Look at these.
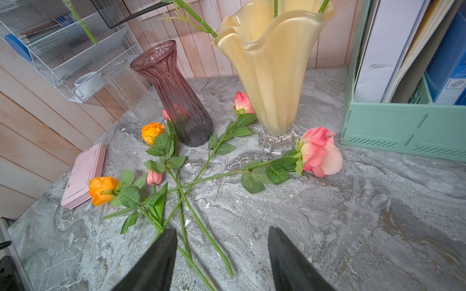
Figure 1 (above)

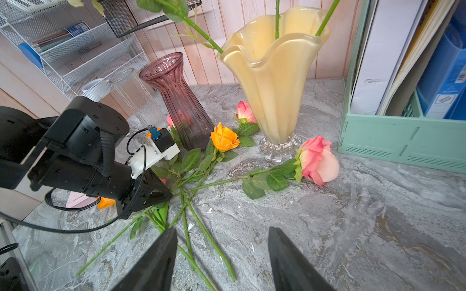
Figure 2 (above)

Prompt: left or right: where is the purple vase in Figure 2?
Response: left

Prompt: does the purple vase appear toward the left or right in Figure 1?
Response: left

